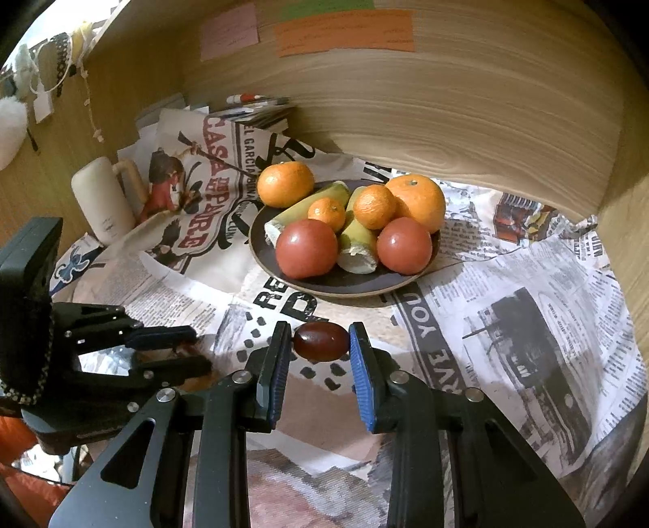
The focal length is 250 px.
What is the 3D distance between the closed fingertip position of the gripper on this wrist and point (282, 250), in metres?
0.082

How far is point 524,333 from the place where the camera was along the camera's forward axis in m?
0.152

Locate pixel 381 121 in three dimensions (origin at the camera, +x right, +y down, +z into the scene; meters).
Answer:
(0.086, -0.203, 0.293)

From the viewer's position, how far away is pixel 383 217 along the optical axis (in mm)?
190

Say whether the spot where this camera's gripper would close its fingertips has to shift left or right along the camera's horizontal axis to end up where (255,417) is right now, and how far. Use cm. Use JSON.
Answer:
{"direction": "left", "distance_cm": 2.0}

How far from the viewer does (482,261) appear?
0.221m

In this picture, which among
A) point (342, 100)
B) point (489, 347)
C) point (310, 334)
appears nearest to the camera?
point (310, 334)

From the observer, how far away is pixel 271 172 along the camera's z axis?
0.245 m

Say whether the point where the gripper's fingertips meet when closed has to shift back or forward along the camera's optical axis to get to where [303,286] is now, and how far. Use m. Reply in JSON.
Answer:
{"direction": "forward", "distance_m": 0.060}

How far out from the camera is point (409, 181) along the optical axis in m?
0.207

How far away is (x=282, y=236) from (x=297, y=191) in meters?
0.075

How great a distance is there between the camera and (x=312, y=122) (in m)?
0.339

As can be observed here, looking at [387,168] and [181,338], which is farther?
[387,168]

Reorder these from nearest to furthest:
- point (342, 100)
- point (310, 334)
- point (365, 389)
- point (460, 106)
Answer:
point (365, 389) < point (310, 334) < point (460, 106) < point (342, 100)

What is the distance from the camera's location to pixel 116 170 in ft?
0.916

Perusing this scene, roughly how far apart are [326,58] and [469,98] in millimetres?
196

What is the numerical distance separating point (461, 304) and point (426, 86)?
26.1 cm

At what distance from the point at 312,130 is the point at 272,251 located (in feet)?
0.767

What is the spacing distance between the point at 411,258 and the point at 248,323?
137 mm

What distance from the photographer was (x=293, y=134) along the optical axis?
1.209 feet

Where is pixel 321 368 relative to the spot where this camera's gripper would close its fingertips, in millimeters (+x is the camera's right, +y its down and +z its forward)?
(1, 30, 30)

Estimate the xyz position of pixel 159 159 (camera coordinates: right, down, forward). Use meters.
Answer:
(-0.251, -0.174, 0.310)

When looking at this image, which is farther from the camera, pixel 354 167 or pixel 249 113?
pixel 354 167

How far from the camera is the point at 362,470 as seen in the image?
0.347 ft

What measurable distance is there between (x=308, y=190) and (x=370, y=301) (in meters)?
0.131

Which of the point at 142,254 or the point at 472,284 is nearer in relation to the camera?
the point at 472,284

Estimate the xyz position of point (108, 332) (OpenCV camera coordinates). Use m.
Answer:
(-0.152, 0.046, 0.129)
